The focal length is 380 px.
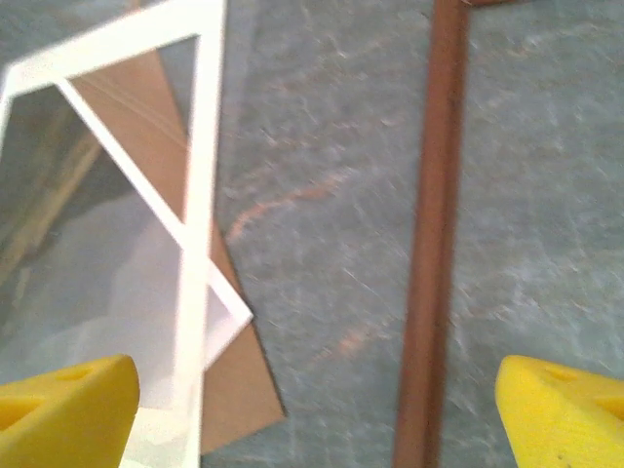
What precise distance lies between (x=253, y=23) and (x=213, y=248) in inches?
7.40

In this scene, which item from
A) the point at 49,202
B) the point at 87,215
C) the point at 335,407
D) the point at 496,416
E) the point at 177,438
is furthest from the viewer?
the point at 49,202

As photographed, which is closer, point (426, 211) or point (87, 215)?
point (426, 211)

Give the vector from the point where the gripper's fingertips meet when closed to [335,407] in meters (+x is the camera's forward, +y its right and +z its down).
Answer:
(0.125, 0.011, 0.066)

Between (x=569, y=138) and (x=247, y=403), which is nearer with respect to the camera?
(x=569, y=138)

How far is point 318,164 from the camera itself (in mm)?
258

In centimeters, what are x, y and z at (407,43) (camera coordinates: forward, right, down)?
(25.5, 6.1, -12.6)

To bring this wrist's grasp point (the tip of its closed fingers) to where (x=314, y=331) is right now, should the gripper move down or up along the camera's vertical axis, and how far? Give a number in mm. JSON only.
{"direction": "down", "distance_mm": 27}

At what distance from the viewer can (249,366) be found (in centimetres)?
24.2

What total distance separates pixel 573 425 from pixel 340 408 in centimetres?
16.7

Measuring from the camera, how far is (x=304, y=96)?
0.904 feet

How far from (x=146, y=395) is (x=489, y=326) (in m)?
0.229

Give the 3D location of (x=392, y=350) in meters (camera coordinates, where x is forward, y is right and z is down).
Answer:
(0.214, 0.043, 0.067)

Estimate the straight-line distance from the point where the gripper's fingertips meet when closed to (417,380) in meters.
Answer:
0.119

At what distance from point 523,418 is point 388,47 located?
243mm

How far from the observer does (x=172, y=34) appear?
1.131 feet

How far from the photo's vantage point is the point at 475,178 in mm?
218

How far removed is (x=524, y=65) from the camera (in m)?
0.223

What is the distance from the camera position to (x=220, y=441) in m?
0.237

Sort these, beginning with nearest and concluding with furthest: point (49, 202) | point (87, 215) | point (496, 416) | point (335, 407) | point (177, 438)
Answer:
point (496, 416), point (335, 407), point (177, 438), point (87, 215), point (49, 202)

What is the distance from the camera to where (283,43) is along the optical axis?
29.4cm

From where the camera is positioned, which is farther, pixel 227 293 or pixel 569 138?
pixel 227 293

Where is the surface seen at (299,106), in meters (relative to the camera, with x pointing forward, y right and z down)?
(0.275, -0.012, -0.090)

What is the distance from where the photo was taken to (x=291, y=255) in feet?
0.821

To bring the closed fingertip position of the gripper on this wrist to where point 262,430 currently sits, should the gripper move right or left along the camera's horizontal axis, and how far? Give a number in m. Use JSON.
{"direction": "left", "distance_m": 0.033}

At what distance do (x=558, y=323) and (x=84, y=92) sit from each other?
437mm

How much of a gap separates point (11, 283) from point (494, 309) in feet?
1.320
